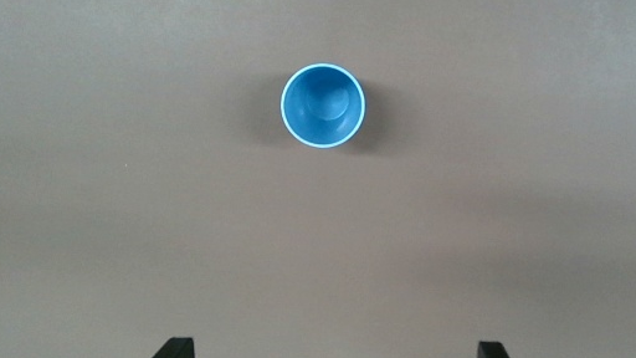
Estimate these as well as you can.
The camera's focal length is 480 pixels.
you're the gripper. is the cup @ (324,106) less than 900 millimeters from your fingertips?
yes
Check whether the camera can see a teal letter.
no
